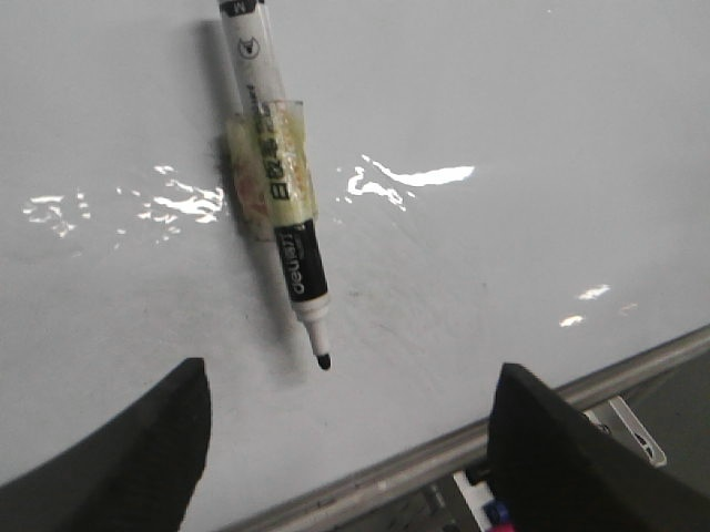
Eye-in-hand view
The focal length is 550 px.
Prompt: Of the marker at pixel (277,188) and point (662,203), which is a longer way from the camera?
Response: Point (662,203) is the more distant one.

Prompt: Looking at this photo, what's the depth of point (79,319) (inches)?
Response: It's roughly 6.7 in from the lens.

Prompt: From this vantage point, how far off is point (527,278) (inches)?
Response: Point (527,278) sits about 10.9 in away.

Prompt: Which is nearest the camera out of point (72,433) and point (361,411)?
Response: Going with point (72,433).

